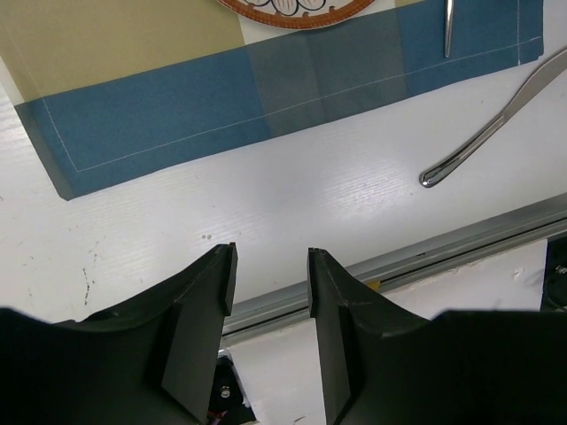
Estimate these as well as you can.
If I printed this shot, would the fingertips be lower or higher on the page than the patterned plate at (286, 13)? lower
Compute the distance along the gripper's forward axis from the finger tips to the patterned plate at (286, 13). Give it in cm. approximately 21 centimeters
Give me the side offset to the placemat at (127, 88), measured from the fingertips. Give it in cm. left 12 centimeters
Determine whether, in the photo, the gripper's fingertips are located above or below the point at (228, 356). above
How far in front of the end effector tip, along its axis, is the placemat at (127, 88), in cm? approximately 17 centimeters
